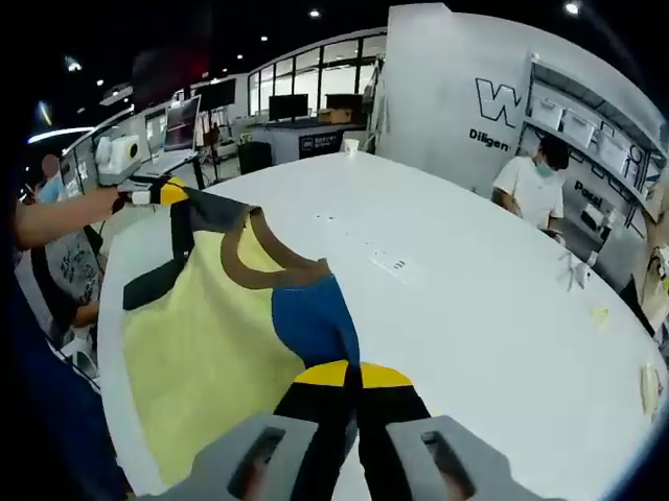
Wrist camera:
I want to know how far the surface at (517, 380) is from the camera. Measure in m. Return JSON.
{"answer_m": 0.21}
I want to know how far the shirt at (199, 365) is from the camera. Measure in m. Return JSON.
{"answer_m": 0.22}
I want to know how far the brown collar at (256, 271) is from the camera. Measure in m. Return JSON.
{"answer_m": 0.20}
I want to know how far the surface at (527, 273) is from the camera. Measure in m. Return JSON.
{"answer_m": 0.39}
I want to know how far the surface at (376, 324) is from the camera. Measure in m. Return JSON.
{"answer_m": 0.30}
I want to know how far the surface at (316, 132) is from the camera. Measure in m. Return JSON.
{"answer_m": 2.06}
